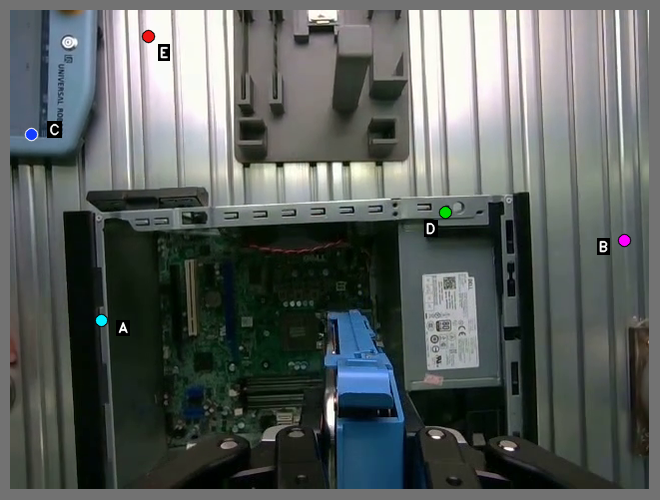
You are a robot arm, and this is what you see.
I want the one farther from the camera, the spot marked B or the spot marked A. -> The spot marked B is deeper.
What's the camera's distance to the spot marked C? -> About 43.7 cm from the camera.
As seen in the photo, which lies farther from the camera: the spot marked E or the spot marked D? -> It's the spot marked E.
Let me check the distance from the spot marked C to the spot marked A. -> Close to 27.8 cm.
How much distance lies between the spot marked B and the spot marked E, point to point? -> I'd say 62.7 cm.
